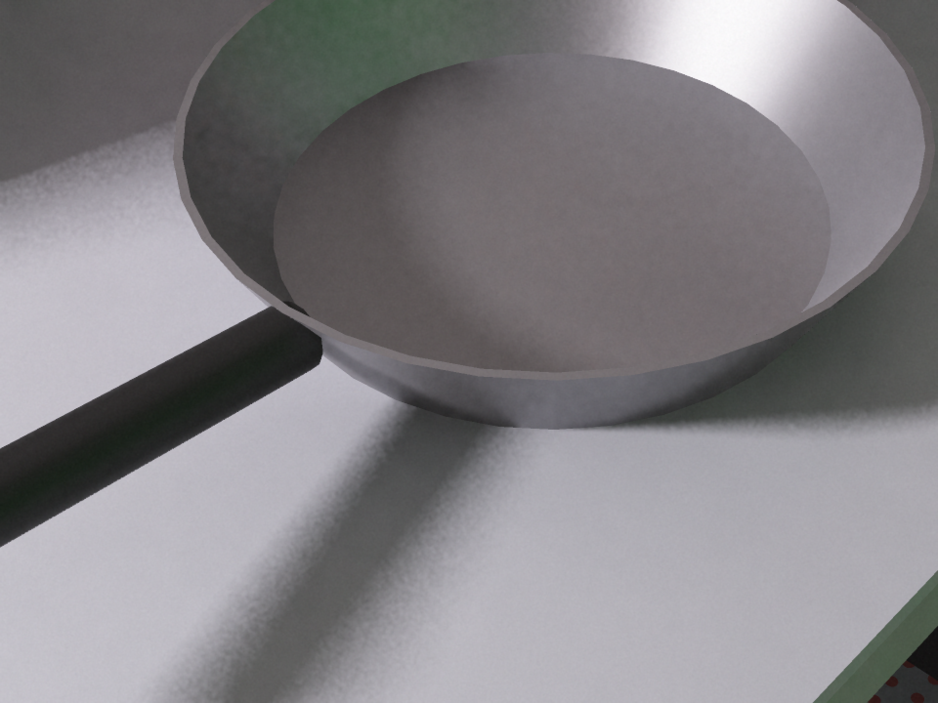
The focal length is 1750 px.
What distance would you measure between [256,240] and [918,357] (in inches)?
8.36

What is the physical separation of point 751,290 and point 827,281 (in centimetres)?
2.4

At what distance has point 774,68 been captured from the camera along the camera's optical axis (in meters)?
0.619

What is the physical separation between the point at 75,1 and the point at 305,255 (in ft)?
0.629

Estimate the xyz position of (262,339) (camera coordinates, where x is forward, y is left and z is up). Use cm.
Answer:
(48.7, 5.7, 0.3)

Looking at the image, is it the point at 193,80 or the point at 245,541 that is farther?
the point at 193,80

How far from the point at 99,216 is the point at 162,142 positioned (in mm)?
44

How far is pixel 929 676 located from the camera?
1.352 meters

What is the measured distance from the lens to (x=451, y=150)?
61.4cm

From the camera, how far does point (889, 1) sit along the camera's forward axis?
2.227ft

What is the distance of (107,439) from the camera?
45.0cm

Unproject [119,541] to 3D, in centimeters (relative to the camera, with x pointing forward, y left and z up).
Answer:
(49.7, 9.9, -5.4)

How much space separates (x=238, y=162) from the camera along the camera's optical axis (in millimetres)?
583

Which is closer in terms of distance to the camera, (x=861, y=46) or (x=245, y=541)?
(x=245, y=541)

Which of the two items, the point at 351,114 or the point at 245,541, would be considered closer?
the point at 245,541

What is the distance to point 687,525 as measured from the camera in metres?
0.494

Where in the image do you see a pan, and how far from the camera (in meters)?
(514, 212), 0.589 meters

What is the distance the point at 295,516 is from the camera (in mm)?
501
